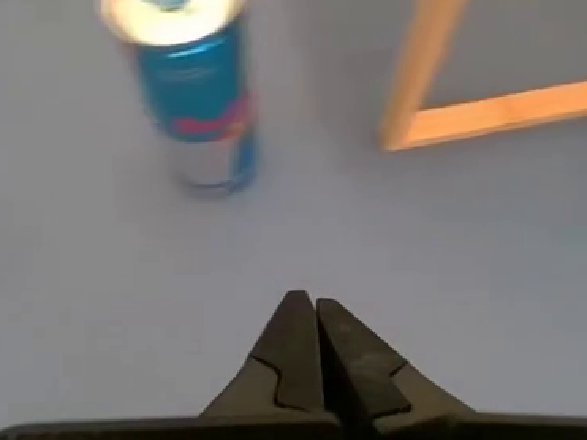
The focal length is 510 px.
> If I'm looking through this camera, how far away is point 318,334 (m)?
That's 0.085 metres.
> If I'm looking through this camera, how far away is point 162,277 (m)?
That's 0.287 metres.
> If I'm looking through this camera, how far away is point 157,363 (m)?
That's 0.267 metres.
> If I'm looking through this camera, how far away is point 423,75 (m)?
That's 0.255 metres.
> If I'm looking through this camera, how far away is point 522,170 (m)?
That's 0.317 metres.
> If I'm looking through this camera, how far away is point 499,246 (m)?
That's 0.298 metres.
